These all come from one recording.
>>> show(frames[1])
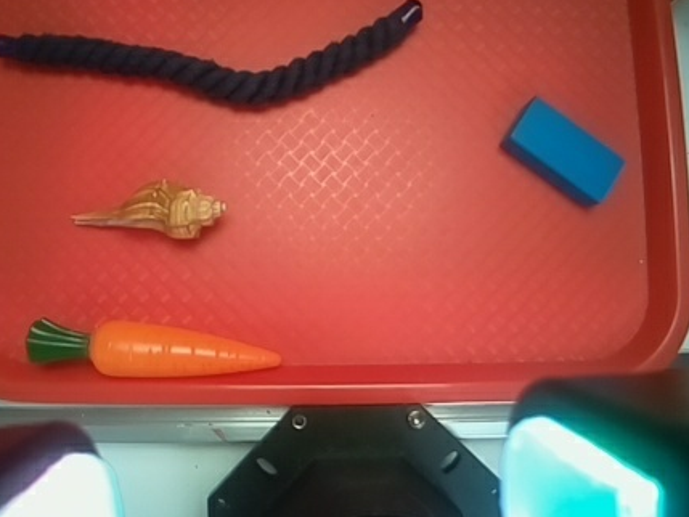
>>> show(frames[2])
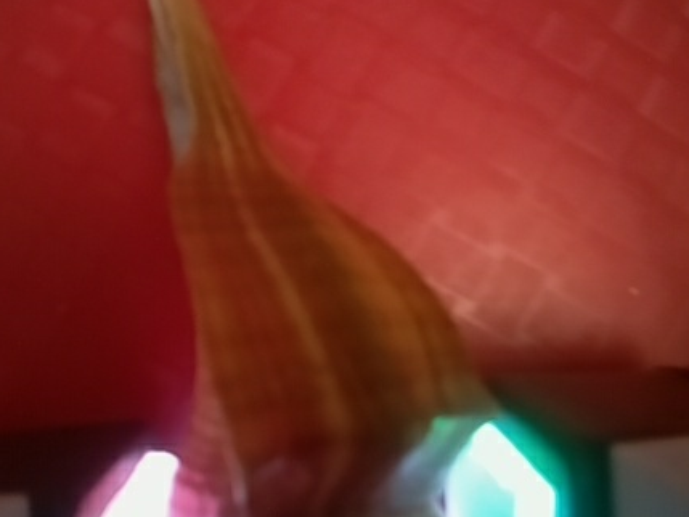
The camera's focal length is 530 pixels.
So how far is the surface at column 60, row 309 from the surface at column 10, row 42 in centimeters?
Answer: 3.5 cm
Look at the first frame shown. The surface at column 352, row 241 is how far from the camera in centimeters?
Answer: 28.9 cm
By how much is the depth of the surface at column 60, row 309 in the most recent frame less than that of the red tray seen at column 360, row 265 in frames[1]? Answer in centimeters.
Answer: 22.4 cm
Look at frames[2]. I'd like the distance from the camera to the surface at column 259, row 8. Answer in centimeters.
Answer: 6.8 cm
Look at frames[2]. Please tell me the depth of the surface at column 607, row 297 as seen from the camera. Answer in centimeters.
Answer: 7.1 cm
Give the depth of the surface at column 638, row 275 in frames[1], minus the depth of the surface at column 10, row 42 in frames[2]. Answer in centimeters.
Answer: 23.4 cm
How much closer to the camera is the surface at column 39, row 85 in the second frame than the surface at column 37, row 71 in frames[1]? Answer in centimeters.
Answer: 21.8 cm
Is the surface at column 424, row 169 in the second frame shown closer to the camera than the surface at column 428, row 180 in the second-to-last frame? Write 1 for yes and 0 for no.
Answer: 1
